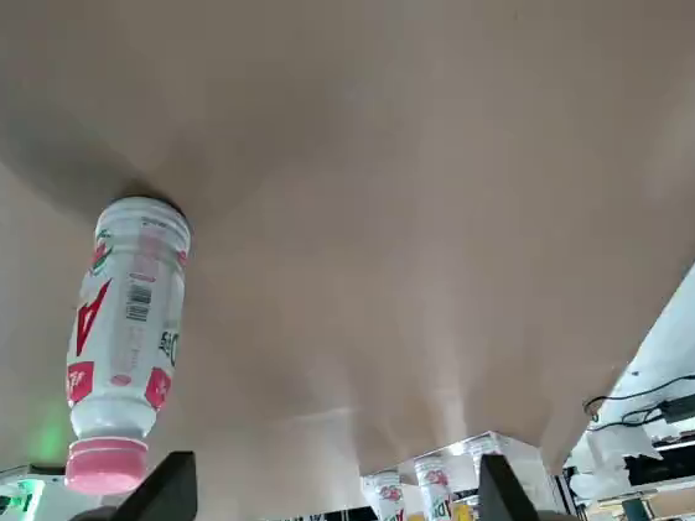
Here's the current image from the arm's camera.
Measured end to end, the bottle is approximately 8 inches.
The bottle appears at a camera distance of 12 inches.
